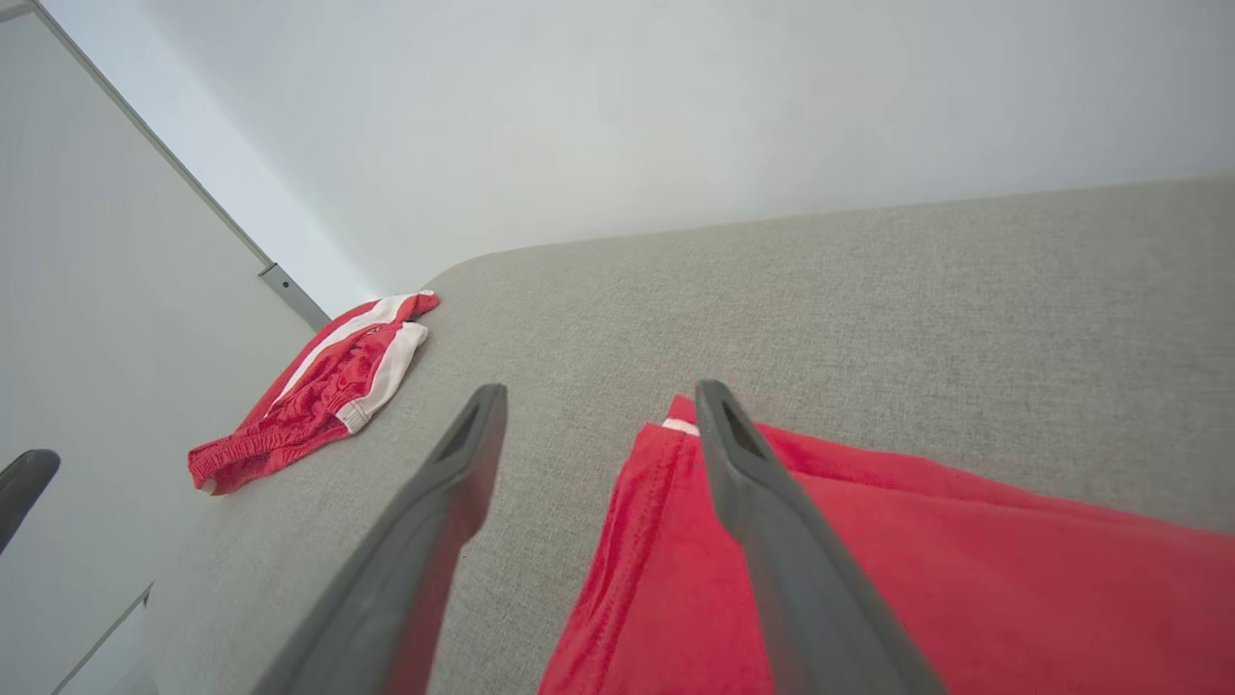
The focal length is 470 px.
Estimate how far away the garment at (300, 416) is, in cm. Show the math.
Real size: about 27.2 cm
Endpoints: (216, 494), (434, 293)
Size in the image = sqrt((434 - 216)^2 + (494 - 293)^2) = 297 px
Depth = focal length * real size / size in the image = 470 * 27.2 / 297 = 43.0 cm
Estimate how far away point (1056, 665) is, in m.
0.109
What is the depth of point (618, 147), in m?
0.551
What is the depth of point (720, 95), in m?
0.460
